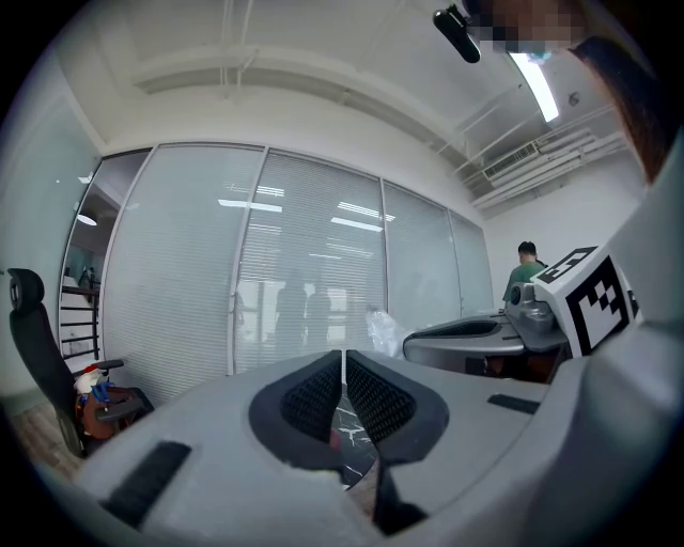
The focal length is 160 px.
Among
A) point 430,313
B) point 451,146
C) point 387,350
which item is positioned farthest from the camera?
point 451,146

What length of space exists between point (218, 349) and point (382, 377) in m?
1.078

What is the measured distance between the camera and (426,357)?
107 mm

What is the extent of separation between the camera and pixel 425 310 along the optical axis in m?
1.361

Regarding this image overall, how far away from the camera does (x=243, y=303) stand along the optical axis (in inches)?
33.75

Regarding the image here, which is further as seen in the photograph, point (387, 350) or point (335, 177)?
point (335, 177)

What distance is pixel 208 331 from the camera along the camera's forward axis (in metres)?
0.748

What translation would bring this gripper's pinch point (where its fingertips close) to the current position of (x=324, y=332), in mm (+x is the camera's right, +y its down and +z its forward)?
(-121, 345, 896)

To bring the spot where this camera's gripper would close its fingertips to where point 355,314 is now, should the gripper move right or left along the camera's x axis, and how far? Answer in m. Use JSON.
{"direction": "right", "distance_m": 0.088}

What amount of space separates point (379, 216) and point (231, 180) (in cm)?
121.4

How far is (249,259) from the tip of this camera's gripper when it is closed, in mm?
1000

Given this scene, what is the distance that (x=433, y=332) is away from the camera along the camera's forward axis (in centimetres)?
12.3

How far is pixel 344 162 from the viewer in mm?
1282

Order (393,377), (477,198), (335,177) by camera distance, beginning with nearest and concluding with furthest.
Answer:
(393,377) → (335,177) → (477,198)

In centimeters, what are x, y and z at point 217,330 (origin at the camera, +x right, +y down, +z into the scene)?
(-71.9, 34.3, 76.8)

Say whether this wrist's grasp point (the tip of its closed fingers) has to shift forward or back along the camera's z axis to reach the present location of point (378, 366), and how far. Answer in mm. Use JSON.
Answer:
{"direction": "back", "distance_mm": 29}

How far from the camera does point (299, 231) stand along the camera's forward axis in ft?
3.495

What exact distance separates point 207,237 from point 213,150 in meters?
0.791

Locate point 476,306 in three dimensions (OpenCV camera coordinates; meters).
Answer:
(1.730, 0.445, 1.700)

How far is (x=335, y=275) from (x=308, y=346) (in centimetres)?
50.4

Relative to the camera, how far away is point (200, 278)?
0.777m

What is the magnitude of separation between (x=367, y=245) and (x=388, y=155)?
1211mm

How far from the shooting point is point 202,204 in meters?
0.834

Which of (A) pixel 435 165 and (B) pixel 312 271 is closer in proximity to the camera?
(B) pixel 312 271

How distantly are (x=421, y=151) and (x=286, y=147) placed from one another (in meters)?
1.929

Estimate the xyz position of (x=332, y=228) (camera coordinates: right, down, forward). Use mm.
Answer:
(-65, -321, 1160)
